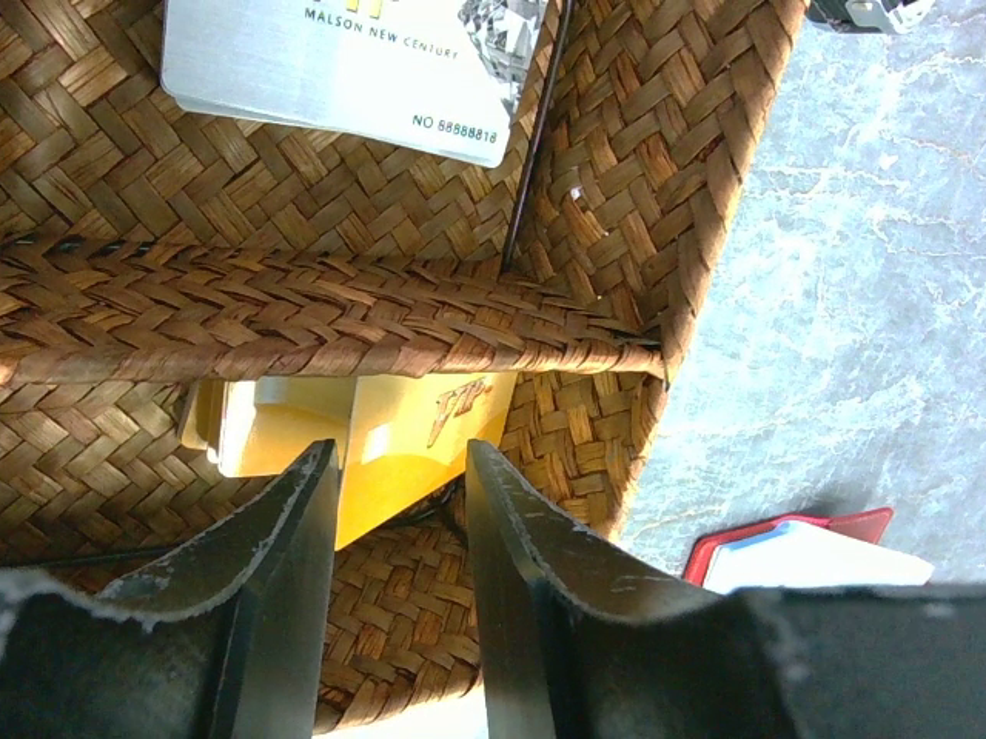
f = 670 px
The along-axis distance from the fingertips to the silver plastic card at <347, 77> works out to seven centimetres.
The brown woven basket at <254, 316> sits five centimetres from the gripper's fingertips.
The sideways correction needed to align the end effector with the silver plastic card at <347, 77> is one centimetre left.
